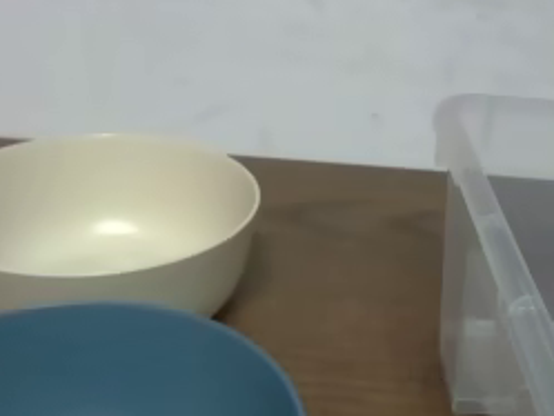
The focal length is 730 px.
- the surface at (319, 41) observed depth: 0.561 meters
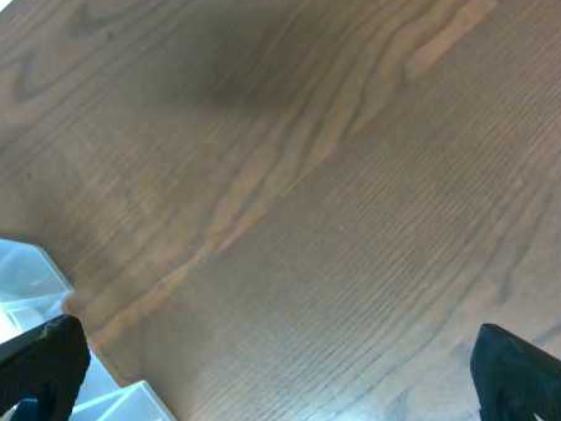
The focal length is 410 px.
- the surface at (37, 140) observed depth: 0.389 meters
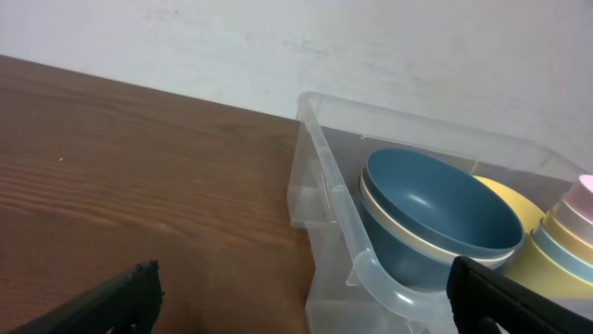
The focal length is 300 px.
- the surface at (290, 102) observed depth: 0.600 meters
